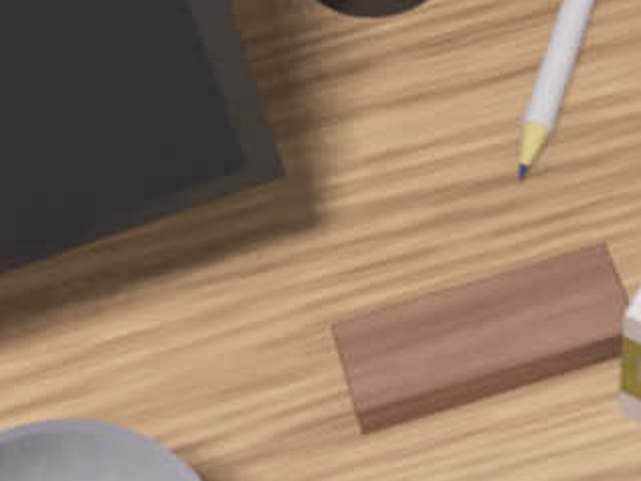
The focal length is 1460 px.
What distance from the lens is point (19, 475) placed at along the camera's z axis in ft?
1.218

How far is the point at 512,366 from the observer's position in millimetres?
430

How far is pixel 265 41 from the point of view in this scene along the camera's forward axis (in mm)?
523

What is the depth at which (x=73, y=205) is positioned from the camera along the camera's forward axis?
1.251 ft
